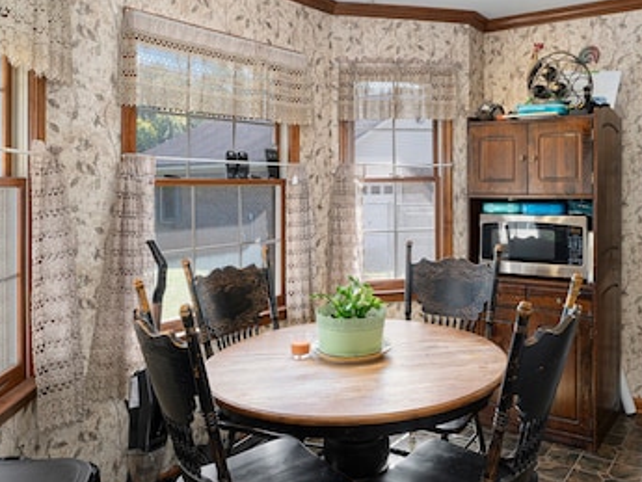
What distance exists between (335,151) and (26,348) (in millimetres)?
1992

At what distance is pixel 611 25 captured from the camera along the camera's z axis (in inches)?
133

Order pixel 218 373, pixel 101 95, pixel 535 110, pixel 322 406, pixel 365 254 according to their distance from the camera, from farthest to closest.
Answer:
1. pixel 365 254
2. pixel 535 110
3. pixel 101 95
4. pixel 218 373
5. pixel 322 406

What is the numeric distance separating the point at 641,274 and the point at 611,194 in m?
0.63

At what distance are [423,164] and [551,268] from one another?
1.14m

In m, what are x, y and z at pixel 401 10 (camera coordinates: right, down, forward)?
(0.54, -1.55, 3.66)

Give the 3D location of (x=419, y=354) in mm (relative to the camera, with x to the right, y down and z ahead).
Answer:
(398, 442, 2256)

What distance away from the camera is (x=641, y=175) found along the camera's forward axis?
11.0 feet

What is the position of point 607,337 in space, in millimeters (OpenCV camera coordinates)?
(1694, 577, 3196)

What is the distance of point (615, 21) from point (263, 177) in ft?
8.15

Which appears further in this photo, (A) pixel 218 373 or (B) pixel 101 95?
(B) pixel 101 95

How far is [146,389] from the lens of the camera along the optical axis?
259cm

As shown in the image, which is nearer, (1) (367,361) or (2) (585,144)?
(1) (367,361)

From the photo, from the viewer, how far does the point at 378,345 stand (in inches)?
88.1

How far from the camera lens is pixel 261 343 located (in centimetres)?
254

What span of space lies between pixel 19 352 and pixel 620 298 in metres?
3.24

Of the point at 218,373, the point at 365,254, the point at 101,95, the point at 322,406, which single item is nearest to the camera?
the point at 322,406

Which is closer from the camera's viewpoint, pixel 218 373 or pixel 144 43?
pixel 218 373

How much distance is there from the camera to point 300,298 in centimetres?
351

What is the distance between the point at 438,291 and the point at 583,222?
3.14ft

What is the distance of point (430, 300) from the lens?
297cm

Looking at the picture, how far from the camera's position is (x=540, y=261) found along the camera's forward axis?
3.26 m

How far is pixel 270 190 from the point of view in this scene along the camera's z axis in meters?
3.58
